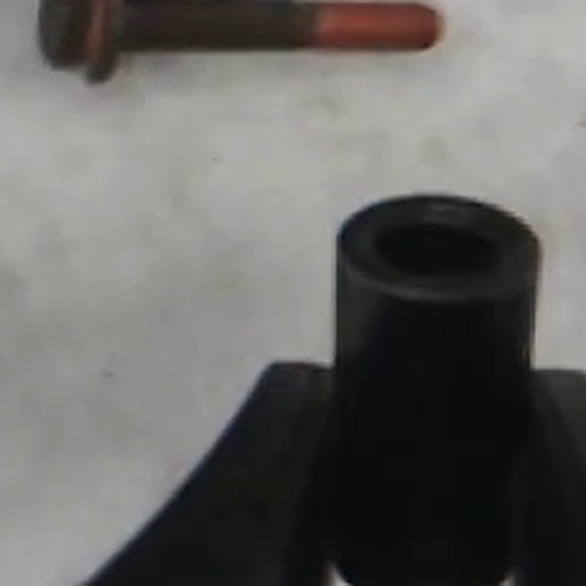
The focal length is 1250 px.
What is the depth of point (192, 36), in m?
0.207
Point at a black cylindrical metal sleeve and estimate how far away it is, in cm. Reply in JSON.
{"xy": [426, 307], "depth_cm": 10.1}
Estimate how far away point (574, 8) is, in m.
0.250
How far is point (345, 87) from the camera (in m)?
0.230
